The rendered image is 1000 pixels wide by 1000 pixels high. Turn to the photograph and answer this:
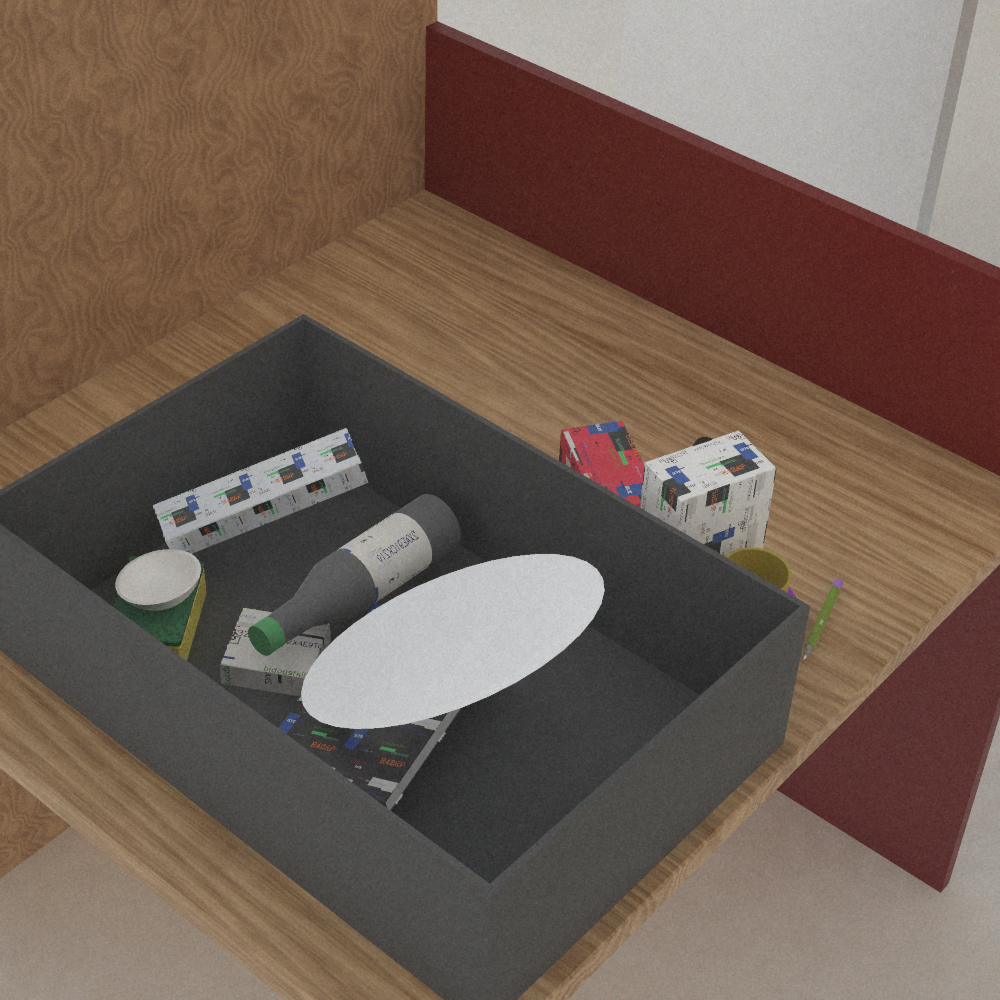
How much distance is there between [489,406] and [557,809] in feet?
1.838

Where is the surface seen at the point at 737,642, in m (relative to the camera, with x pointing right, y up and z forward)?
(0.207, -0.124, 1.640)

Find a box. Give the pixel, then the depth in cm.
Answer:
(261, 493), 173.6 cm

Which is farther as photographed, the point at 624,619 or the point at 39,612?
the point at 624,619

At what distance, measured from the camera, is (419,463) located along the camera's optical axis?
6.012 ft

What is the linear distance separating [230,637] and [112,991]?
2.211 ft

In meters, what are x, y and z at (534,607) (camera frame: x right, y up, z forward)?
(0.028, -0.088, 1.544)

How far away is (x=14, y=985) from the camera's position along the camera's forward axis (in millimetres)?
2209

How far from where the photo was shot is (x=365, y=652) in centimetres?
156.9

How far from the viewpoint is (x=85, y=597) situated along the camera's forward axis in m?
1.547

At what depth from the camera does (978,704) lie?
215.0 centimetres

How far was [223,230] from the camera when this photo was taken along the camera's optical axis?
2.097 meters

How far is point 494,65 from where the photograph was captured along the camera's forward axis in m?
2.165

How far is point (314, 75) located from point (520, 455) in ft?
2.022

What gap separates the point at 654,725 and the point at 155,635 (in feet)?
1.488

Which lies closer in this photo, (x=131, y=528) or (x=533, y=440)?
(x=131, y=528)

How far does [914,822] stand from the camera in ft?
7.622

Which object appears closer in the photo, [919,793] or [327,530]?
[327,530]

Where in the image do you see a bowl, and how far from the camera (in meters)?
(158, 579), 1.736 meters
